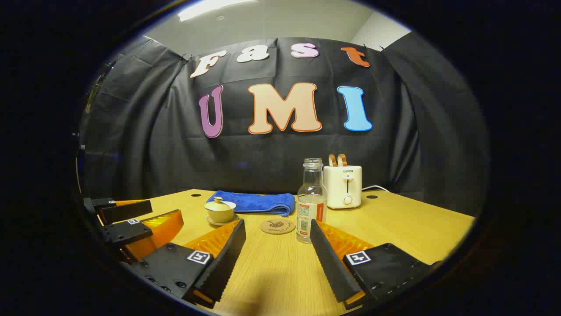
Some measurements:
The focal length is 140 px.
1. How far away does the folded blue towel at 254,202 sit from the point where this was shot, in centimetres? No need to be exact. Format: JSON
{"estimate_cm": 48}
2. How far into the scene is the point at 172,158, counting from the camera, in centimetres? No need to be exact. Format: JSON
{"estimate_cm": 64}
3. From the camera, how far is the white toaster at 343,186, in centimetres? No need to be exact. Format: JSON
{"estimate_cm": 44}
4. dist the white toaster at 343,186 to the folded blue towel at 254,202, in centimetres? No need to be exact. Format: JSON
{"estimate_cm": 32}
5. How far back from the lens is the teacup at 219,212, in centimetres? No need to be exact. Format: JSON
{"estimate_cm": 31}
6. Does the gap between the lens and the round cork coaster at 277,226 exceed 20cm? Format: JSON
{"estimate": true}
